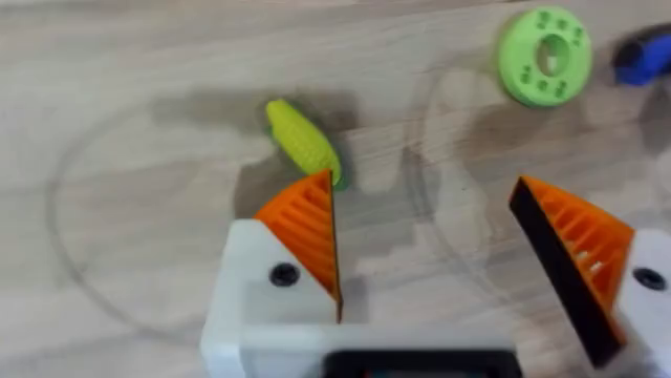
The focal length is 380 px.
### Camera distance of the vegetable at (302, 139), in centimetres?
31.1 cm

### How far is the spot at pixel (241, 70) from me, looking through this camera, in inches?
13.2 in

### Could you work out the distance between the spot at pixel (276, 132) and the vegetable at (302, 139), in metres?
0.025 m

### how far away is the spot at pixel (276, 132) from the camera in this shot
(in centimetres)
32.1 cm

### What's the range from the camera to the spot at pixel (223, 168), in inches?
13.1 in

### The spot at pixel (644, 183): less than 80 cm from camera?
yes

